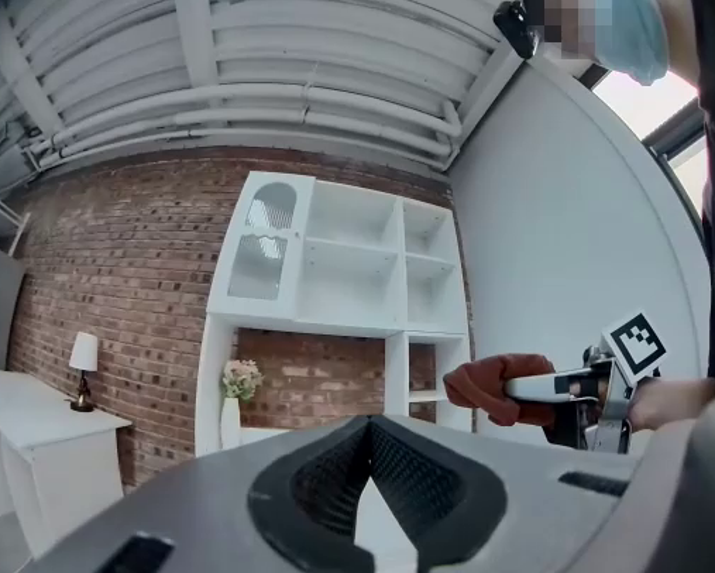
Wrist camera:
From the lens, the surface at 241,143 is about 135.9 cm away.
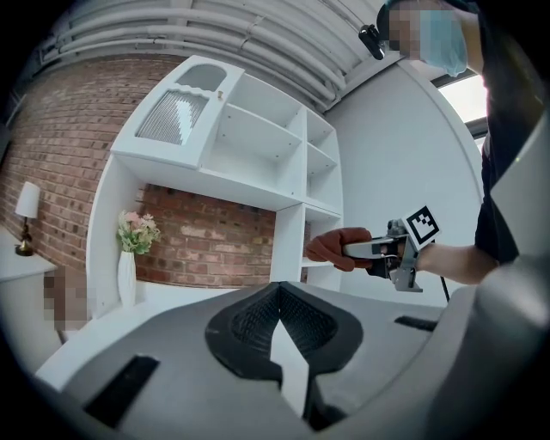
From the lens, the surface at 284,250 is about 58.5 cm away.
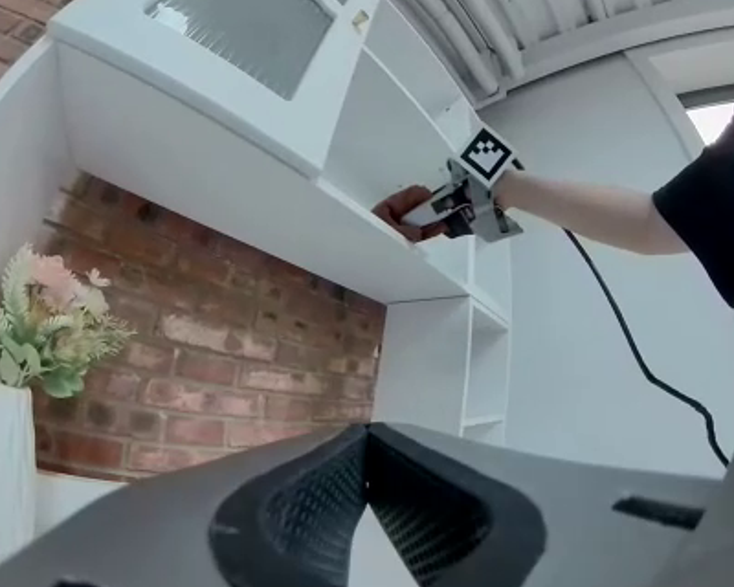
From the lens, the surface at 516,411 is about 96.2 cm away.
